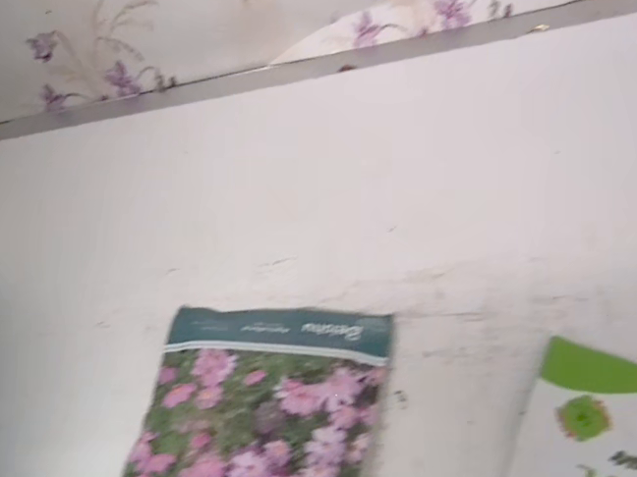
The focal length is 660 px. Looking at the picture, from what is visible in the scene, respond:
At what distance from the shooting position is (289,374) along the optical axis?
0.29 m

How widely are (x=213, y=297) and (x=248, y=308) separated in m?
0.02

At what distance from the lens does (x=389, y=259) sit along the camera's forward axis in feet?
1.08

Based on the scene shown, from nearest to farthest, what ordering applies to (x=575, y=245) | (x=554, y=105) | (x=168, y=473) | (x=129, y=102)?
(x=168, y=473) < (x=575, y=245) < (x=554, y=105) < (x=129, y=102)

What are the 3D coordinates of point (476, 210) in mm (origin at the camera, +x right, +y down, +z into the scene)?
(78, -11, 335)

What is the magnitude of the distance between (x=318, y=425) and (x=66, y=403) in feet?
0.42

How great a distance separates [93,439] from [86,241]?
0.393ft

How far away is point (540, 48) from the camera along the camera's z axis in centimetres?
39.7

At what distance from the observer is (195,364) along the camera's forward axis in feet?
1.02

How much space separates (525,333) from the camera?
28.8cm

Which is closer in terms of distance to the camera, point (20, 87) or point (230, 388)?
point (230, 388)

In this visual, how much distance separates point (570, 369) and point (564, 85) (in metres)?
0.17

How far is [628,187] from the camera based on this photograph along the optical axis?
325mm

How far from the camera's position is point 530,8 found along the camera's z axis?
45.3 centimetres

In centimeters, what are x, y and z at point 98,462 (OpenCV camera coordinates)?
(-10.1, 9.7, 29.1)

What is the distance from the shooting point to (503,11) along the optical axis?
1.496 ft

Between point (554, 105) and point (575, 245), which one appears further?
point (554, 105)

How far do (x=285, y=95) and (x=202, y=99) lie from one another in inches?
2.88

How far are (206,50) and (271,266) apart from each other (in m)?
0.19

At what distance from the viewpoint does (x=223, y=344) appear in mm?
313

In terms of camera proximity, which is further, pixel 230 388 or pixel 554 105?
pixel 554 105

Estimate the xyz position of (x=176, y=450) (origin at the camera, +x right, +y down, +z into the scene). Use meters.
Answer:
(-0.063, 0.089, 0.284)

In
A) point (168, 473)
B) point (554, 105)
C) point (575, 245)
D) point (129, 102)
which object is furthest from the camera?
point (129, 102)
